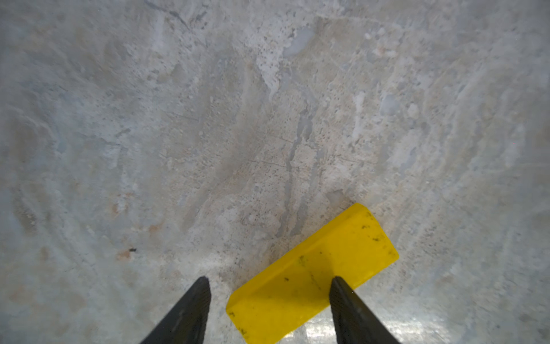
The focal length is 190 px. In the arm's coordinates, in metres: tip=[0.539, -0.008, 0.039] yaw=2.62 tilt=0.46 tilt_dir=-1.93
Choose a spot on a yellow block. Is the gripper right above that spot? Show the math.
Yellow block: at (350, 250)
Where the gripper would land: (272, 278)
Gap right in the picture ~ 0.039 m
Gap up in the picture ~ 0.014 m
Picture right, in the arm's axes = (cos(yaw), sin(yaw)) = (cos(2.62), sin(2.62)) = (-0.867, 0.498)
Picture up, in the arm's axes = (-sin(yaw), cos(yaw)) = (-0.498, -0.867)
Move = gap right * picture right + gap up * picture up = 0.039 * (-0.867, 0.498) + 0.014 * (-0.498, -0.867) = (-0.041, 0.007) m
New position = tip + move = (0.539, -0.008) + (-0.041, 0.007) = (0.498, -0.001) m
Distance to move = sqrt((-0.041)**2 + 0.007**2) = 0.042 m
Lined up (within 0.02 m)? 0.042 >= 0.02, so no
